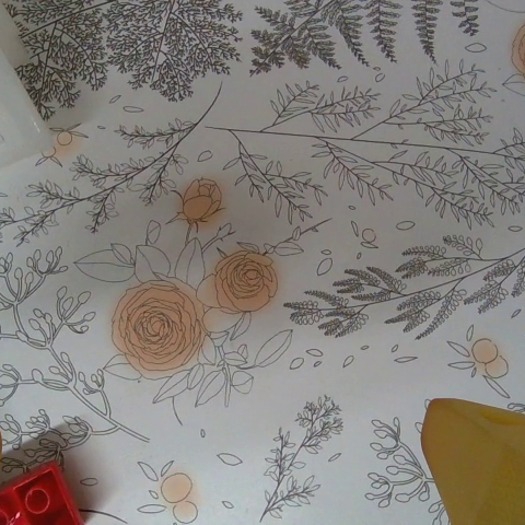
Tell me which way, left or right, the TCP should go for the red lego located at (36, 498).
left

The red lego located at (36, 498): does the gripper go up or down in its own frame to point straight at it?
down

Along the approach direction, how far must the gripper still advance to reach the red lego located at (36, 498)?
33 millimeters

